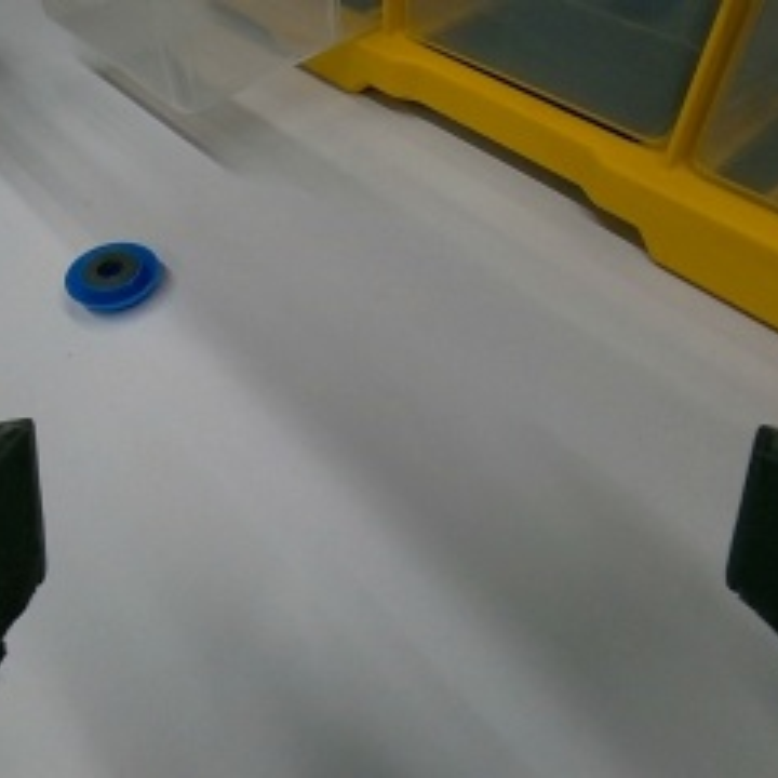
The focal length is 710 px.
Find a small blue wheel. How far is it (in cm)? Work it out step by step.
Location: (115, 273)
Opposite edges: (85, 304), (143, 247)
Size in the image = sqrt((143 - 85)^2 + (304 - 247)^2) = 81 px
Real size: about 2.6 cm
Distance from the camera = focal length * real size / size in the image = 710 * 2.6 / 81 = 22.8 cm
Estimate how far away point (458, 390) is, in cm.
18.9
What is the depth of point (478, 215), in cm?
23.4
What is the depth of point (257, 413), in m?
0.188
